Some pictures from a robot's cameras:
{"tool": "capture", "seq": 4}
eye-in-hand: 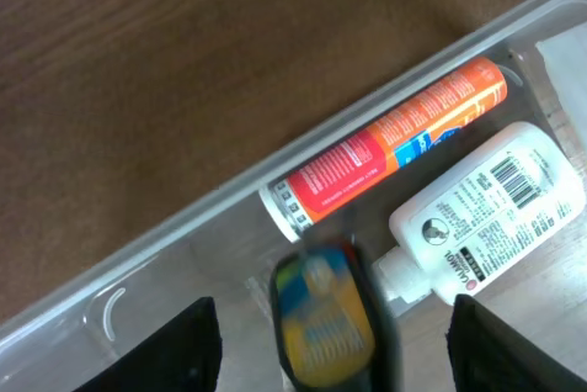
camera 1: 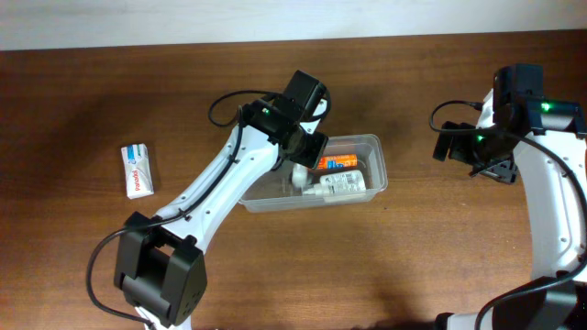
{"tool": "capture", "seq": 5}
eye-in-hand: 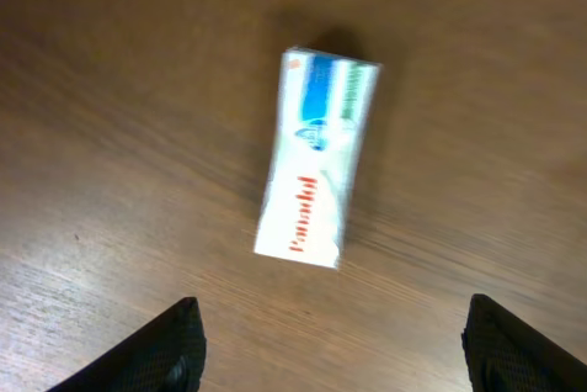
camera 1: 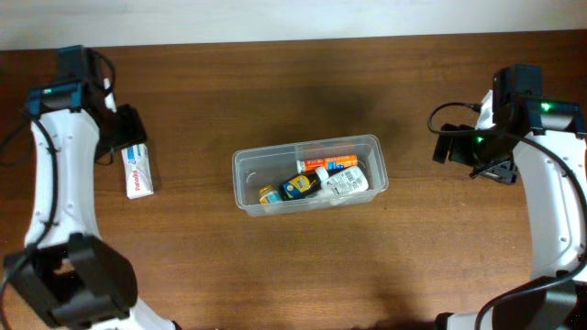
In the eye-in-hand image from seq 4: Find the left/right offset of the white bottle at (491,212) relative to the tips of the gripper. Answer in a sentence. I'd say 0.079 metres right.
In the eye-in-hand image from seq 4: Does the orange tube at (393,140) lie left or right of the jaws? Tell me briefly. Right for the orange tube at (393,140).
